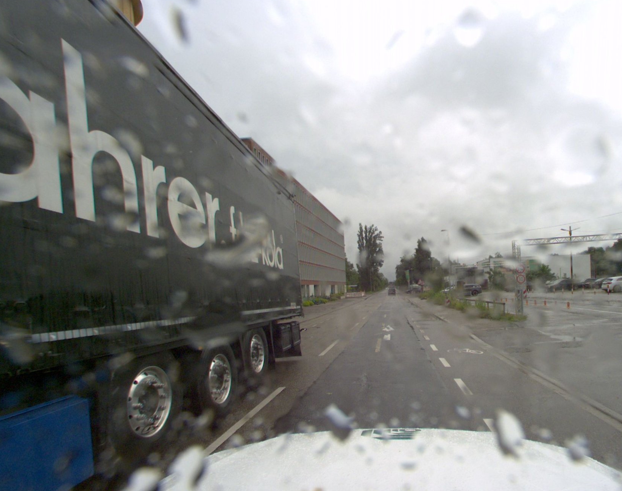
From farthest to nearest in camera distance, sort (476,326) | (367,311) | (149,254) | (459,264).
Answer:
(459,264)
(367,311)
(476,326)
(149,254)

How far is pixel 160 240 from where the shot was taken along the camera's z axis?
373 cm

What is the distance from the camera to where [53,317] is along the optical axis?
2634 mm

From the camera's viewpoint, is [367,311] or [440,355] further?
[367,311]

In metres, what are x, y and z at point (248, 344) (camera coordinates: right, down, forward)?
(-0.87, 1.42, 5.46)

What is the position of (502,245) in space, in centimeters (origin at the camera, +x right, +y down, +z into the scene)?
(879, -7, 1570)

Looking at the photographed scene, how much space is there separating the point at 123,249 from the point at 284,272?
4588 millimetres

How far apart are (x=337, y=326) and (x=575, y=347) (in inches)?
393

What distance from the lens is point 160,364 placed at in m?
3.56

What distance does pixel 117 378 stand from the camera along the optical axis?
113 inches

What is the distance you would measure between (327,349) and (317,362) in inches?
67.6

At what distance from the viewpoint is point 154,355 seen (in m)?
3.29

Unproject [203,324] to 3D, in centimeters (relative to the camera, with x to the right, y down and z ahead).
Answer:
(-112, 85, 419)

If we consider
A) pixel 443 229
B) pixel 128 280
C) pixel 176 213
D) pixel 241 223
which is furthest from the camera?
pixel 443 229

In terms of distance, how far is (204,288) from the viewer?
4.46 m

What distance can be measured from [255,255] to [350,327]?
9.08m

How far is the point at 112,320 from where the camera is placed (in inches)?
118

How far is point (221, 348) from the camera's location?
461 cm

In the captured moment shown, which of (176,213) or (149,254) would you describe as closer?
(149,254)

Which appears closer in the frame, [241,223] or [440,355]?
[241,223]

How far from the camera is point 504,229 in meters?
15.7

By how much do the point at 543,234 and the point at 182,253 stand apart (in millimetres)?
15900

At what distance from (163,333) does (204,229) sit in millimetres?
1604
